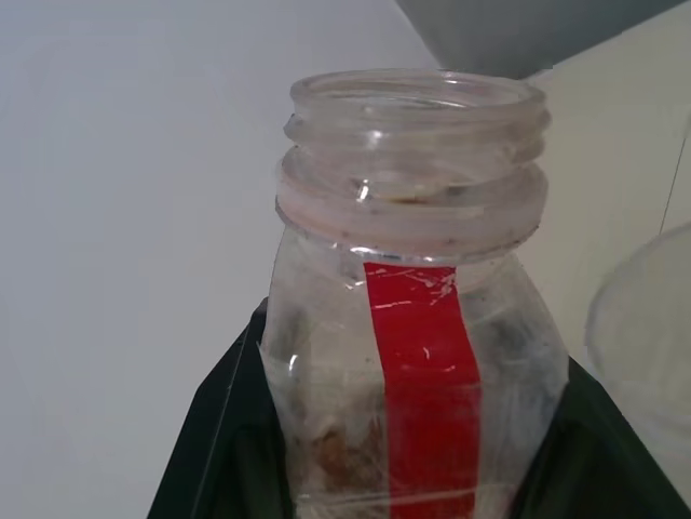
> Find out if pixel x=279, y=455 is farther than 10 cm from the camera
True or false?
False.
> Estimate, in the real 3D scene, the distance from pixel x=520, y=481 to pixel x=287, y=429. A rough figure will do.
4 cm
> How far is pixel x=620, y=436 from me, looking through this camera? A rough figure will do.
Close to 6 cm.
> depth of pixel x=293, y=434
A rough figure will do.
7 cm, roughly.
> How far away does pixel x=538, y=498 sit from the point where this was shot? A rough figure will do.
Somewhere near 6 cm.
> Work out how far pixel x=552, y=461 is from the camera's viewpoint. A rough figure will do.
6 cm from the camera.
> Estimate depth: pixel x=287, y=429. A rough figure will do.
Estimated at 7 cm.
